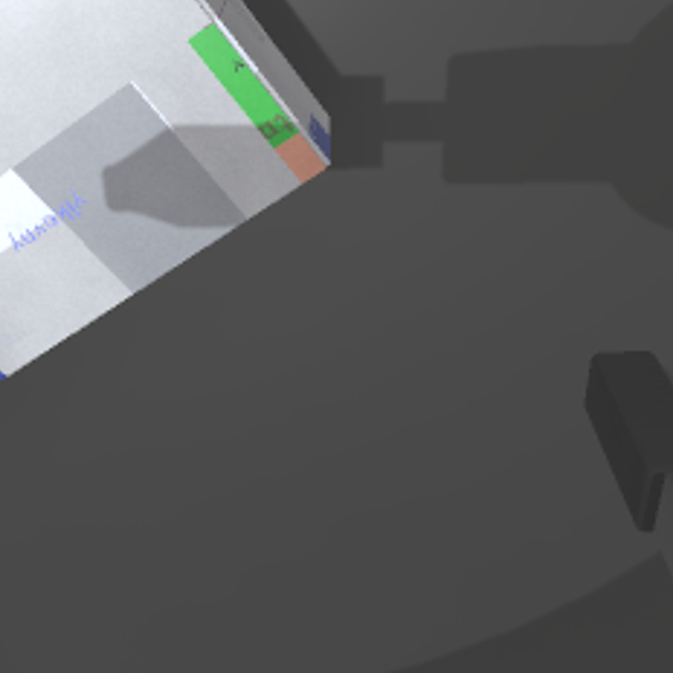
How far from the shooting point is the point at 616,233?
19.4 centimetres

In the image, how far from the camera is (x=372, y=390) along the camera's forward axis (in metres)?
0.22

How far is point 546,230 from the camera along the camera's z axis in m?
0.19

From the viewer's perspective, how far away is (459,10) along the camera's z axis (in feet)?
0.53
